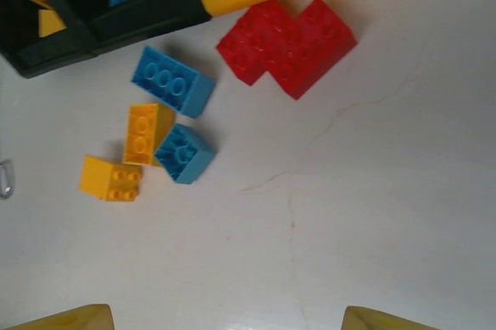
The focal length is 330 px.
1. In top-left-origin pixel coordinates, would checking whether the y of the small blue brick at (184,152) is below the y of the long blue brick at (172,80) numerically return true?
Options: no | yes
no
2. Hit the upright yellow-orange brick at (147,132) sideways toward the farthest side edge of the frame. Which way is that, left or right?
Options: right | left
right
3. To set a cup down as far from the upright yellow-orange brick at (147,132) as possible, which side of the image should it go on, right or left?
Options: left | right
right
